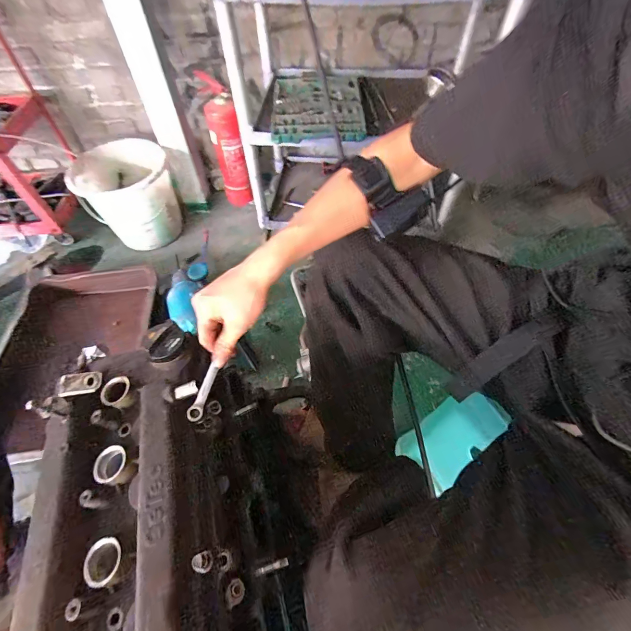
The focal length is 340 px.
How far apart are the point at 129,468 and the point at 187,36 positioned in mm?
1497

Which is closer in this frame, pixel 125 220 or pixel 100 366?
pixel 100 366

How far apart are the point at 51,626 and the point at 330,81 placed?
1.393 meters

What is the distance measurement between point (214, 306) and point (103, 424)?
191 mm

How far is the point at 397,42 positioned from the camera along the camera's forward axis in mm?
1304

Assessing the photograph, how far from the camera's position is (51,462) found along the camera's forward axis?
0.357m

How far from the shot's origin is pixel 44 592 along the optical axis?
294 millimetres

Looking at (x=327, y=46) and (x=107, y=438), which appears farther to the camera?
(x=327, y=46)

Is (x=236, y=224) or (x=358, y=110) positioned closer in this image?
(x=358, y=110)

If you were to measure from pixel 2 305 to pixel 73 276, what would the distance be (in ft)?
0.845

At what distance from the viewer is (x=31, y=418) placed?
35.75 inches

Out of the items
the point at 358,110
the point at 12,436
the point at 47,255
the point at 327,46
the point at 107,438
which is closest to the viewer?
the point at 107,438

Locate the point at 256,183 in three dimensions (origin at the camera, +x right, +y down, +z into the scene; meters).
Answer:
(-0.202, -0.451, 1.182)

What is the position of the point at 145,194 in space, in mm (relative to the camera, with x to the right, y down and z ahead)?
(-594, -423, 1201)

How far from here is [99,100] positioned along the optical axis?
4.560 feet

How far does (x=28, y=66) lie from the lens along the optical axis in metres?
1.223

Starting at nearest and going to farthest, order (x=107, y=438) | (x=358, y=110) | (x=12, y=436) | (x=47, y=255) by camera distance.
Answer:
1. (x=107, y=438)
2. (x=12, y=436)
3. (x=358, y=110)
4. (x=47, y=255)

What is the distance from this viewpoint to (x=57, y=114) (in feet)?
4.296

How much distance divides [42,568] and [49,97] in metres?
1.598

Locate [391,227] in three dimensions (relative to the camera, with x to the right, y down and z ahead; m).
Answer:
(0.084, -0.097, 0.381)

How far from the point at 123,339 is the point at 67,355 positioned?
0.162 metres

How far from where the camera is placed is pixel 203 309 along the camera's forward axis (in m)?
0.377

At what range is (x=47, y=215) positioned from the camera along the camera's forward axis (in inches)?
50.26
